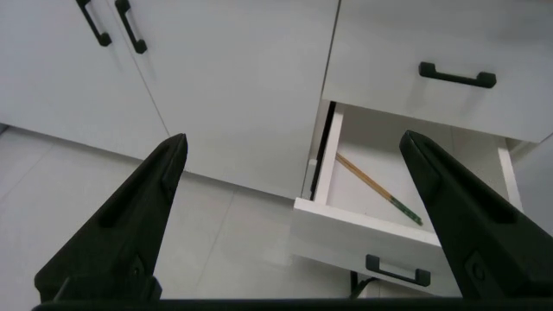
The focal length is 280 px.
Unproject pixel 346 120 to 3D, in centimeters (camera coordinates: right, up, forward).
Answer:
(17.6, 9.4, 69.6)

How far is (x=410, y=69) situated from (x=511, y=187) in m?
0.266

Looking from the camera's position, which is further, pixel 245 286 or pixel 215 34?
pixel 245 286

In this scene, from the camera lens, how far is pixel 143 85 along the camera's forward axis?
618 millimetres

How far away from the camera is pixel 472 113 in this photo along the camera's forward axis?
1.464 ft

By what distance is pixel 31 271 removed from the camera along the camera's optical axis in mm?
825

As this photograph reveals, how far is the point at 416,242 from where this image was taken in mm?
371

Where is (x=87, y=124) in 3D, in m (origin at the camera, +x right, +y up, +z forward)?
(-0.566, 0.101, 0.839)

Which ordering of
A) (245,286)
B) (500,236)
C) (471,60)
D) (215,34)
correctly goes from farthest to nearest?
(245,286), (215,34), (471,60), (500,236)

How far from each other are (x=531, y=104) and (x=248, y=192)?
779mm

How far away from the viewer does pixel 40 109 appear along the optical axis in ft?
2.765

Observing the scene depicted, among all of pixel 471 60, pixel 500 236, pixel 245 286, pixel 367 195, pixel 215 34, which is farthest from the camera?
pixel 245 286

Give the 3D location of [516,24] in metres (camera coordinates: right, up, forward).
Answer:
(0.287, 0.160, 0.331)

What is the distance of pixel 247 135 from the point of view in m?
0.656

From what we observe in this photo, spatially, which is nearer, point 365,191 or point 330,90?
point 330,90

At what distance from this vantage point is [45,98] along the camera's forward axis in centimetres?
78.1

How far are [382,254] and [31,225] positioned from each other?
1079 mm

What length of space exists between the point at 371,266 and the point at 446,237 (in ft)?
1.269

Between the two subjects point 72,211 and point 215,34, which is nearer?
point 215,34

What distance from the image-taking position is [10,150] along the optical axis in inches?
42.48

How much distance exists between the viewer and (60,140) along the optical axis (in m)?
1.109

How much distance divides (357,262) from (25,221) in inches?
41.70

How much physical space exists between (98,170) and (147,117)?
478mm
